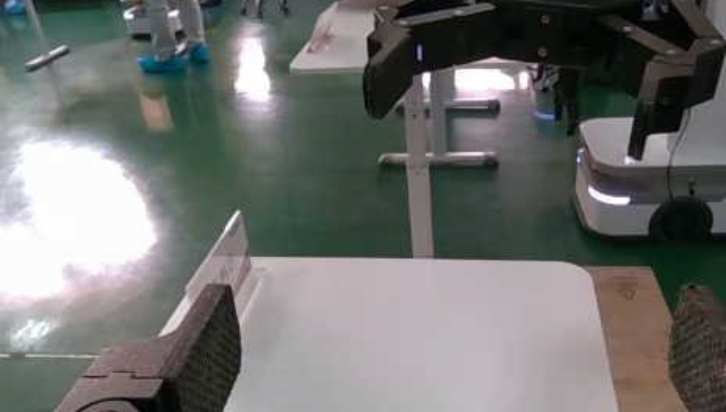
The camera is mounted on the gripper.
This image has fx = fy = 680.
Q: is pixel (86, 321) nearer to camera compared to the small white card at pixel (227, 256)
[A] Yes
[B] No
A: [B] No
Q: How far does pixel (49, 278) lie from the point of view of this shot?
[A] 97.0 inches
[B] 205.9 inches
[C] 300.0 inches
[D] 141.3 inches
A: [A] 97.0 inches
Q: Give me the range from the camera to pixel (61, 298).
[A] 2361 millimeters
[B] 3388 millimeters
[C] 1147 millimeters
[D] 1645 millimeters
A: [A] 2361 millimeters
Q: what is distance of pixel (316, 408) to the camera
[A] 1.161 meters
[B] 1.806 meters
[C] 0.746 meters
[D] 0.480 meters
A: [C] 0.746 meters
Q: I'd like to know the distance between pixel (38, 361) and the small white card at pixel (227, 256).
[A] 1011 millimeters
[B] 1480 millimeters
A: [B] 1480 millimeters
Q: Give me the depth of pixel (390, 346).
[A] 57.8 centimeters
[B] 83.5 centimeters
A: [B] 83.5 centimeters
